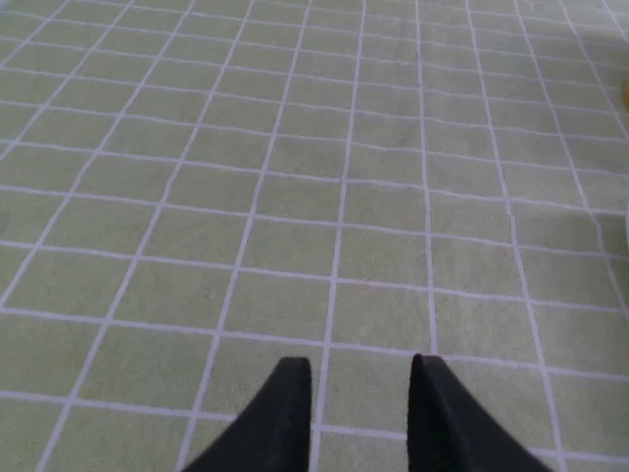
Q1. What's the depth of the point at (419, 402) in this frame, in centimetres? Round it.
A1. Looks like 10 cm.

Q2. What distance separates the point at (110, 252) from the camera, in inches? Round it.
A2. 12 in, roughly.

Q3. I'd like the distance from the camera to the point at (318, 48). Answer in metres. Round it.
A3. That's 0.49 m.

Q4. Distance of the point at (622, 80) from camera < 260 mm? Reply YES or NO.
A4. NO

